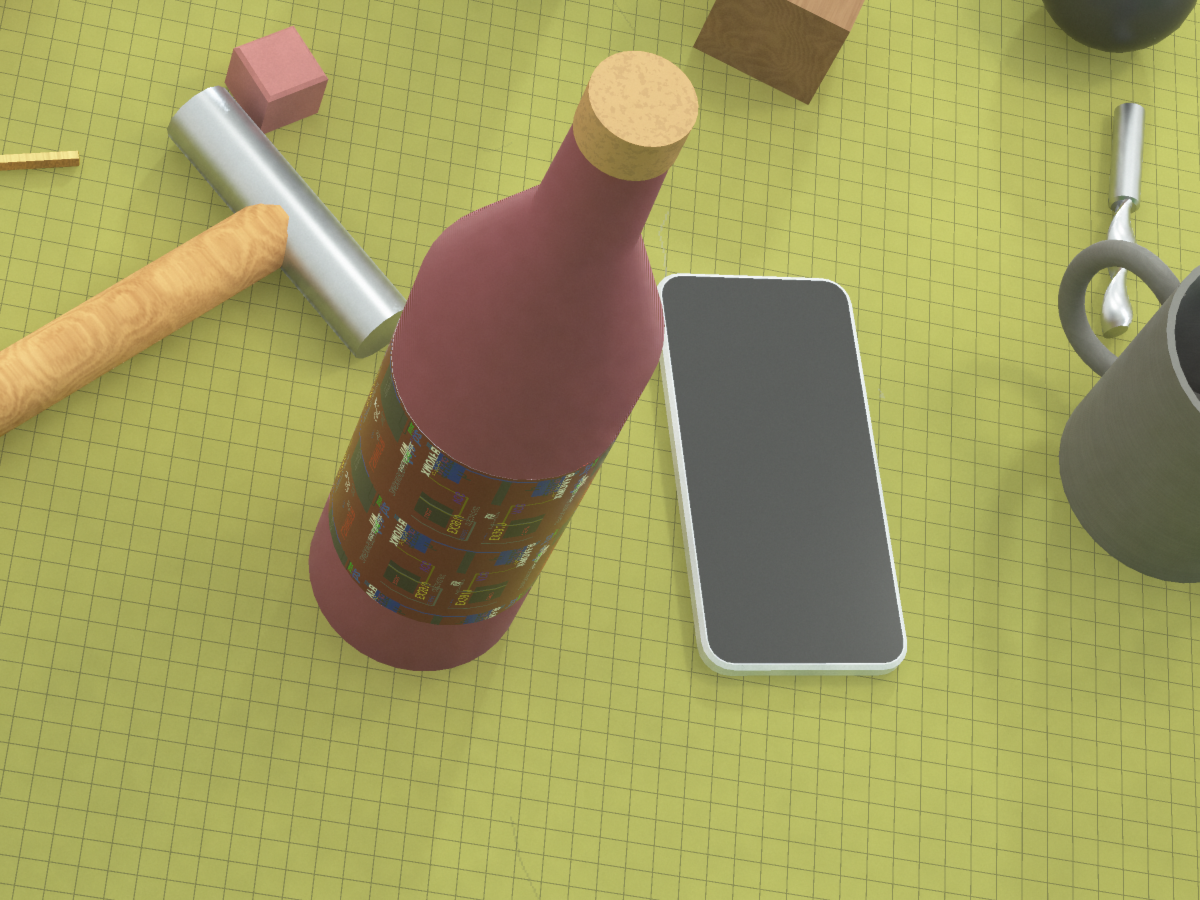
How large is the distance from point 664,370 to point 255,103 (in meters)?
0.18

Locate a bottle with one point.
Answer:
(504, 387)

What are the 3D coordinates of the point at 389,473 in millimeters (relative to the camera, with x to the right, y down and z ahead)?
(-65, 7, 938)

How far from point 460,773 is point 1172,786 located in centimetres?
26.4

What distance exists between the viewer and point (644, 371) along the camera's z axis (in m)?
0.89

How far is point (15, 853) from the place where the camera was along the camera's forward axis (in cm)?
97.1

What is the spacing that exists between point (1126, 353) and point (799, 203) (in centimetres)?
14.5

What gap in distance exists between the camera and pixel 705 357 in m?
1.11

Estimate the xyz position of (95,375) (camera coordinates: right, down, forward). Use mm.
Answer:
(-174, -26, 1039)

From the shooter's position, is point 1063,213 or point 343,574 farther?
point 1063,213

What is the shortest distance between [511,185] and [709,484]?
0.14 m

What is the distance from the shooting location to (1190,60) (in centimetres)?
124.9

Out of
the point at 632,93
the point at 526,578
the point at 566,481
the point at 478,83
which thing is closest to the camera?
the point at 632,93

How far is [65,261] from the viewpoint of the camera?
107.3 cm

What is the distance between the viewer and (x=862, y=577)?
3.568 feet

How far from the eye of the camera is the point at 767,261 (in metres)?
1.15

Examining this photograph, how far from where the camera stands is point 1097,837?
107.3 centimetres

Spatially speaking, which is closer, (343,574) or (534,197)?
(534,197)
